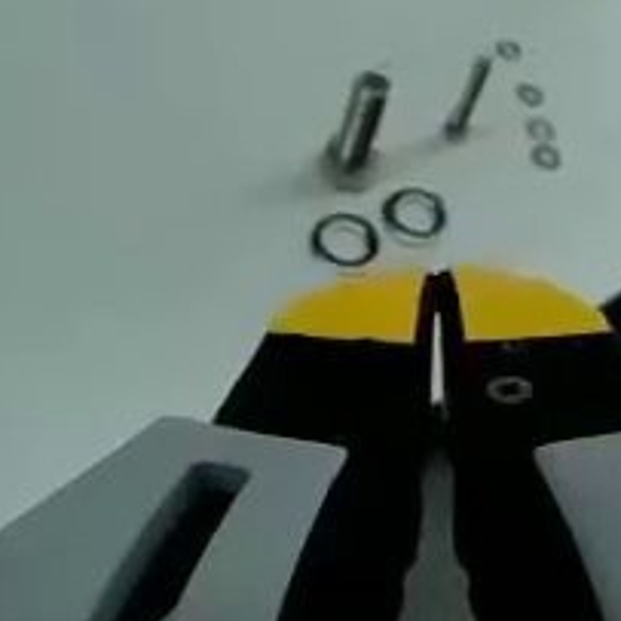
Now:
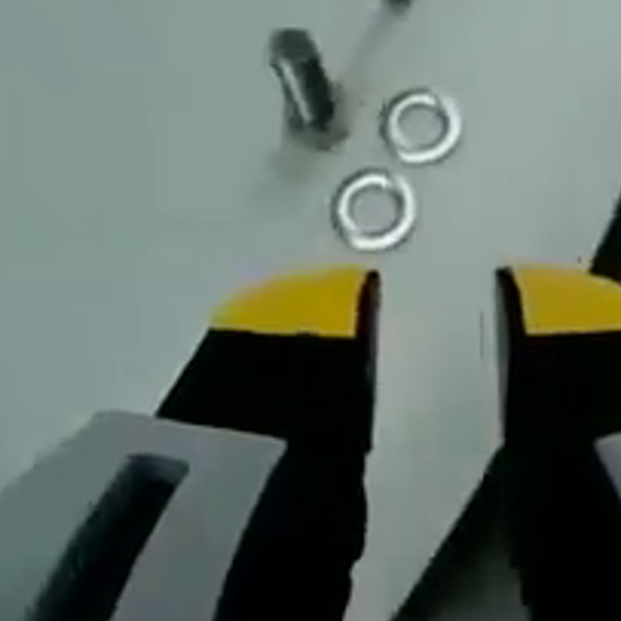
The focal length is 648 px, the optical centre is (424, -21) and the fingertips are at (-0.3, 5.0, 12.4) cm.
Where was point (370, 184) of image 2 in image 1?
[354, 228]
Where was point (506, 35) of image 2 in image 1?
[518, 201]
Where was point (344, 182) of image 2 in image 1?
[336, 216]
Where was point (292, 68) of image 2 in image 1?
[366, 95]
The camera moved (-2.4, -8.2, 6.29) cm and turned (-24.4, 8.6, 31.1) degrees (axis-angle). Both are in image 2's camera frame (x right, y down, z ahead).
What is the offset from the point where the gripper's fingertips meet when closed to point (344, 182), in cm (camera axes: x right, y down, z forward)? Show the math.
Same point in image 1: (336, 216)
Lens distortion: large, but it has little effect on this depth
Corrected for the turn = (336, 216) rotated by (24.4, -8.6, -31.1) degrees = (306, -20)
Shift in y = -20 − 182 = -202 px
Pixels from centre = -20 − (-21) = 1 px
Depth = (focal length × move down − pixels from centre × move ahead) / shift = (648 × (-8.2) − 1 × 6.29) / (-202) = (-5313.6 − 6.29) / (-202) = -5319.89 / (-202) = 26.3 cm
Right of the camera ≈ -3.4 cm
Down from the camera ≈ 8.6 cm
From the fingertips = (right, down, depth) − fingertips = (-3.4, 8.6, 26.3) − (-0.3, 5.0, 12.4) = (-3.1, 3.6, 13.9) cm
Between the fingers? no
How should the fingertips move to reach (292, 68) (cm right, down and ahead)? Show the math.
Same point in image 1: (366, 95)
Lens distortion: small
Corrected for the turn = (366, 95) rotated by (24.4, -8.6, -31.1) degrees = (264, -132)
Shift in y = -132 − 68 = -200 px
Pixels from centre = -132 − (-21) = -111 px
Depth = (focal length × move down − pixels from centre × move ahead) / shift = (648 × (-8.2) − (-111) × 6.29) / (-200) = (-5313.6 − (-698.19)) / (-200) = -4615.41 / (-200) = 23.1 cm
Right of the camera ≈ -4.8 cm
Down from the camera ≈ 3.3 cm
From the fingertips = (right, down, depth) − fingertips = (-4.8, 3.3, 23.1) − (-0.3, 5.0, 12.4) = (-4.5, -1.7, 10.7) cm
Between the fingers? no
